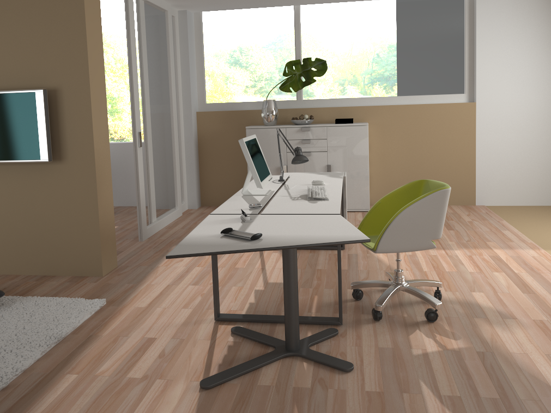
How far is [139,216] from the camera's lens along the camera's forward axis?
16.3 feet

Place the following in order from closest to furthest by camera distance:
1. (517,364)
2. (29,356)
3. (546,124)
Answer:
(517,364), (29,356), (546,124)

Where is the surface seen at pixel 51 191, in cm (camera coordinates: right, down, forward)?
(-184, -12, 394)

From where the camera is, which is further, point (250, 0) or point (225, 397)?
point (250, 0)

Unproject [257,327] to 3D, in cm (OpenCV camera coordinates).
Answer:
(-11, 73, 305)

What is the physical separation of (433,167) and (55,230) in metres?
4.42

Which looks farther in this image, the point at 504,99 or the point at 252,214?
the point at 504,99

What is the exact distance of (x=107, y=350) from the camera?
2.84 meters

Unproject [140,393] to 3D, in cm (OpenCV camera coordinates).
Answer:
(-65, 89, 241)

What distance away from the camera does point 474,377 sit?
2.45 metres

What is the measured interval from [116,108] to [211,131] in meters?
7.63

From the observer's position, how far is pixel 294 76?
5959mm

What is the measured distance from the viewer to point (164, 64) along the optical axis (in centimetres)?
551

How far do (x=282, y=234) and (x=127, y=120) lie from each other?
11.7 meters

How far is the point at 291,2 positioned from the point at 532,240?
149 inches

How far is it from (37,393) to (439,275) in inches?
109

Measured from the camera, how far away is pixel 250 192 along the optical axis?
3.65m

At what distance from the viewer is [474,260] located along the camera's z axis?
4.10 m

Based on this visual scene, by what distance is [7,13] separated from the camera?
3683 mm

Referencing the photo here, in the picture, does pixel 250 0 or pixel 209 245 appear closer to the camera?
pixel 209 245

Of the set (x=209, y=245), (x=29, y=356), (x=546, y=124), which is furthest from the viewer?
(x=546, y=124)

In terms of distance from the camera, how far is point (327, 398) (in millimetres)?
2327

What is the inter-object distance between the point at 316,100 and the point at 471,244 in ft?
9.02
